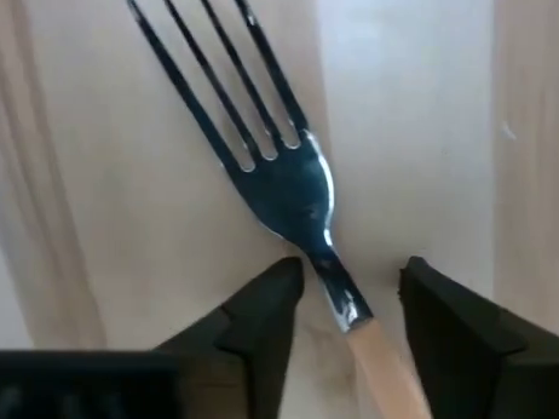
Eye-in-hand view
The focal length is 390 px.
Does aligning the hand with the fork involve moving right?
nope
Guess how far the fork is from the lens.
9.4 centimetres
